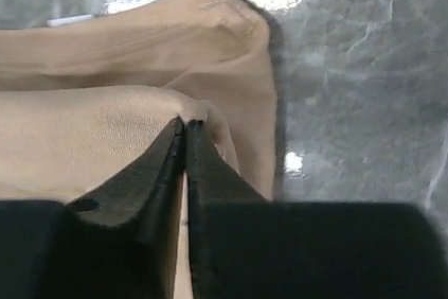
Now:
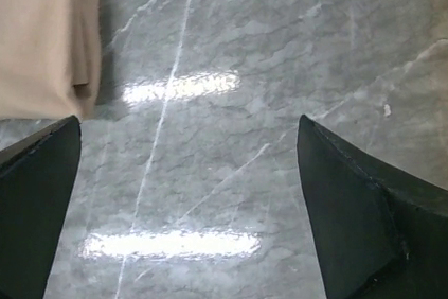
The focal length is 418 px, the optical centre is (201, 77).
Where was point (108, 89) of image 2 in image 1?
out of view
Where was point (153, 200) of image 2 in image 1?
out of view
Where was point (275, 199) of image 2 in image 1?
out of view
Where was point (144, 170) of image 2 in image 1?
out of view
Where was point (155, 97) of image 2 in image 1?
out of view
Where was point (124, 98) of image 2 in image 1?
out of view
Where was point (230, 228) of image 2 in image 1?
out of view
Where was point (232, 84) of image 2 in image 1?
out of view
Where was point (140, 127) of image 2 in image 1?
out of view
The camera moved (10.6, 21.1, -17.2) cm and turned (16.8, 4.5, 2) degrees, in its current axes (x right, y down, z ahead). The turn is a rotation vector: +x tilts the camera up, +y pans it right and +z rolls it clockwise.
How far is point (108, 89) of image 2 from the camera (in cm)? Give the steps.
Same point in image 1: out of view, so can't triangulate
Depth by eye ≈ 34.1 cm
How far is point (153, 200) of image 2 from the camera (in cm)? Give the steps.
Same point in image 1: out of view, so can't triangulate
Depth by eye ≈ 32.2 cm
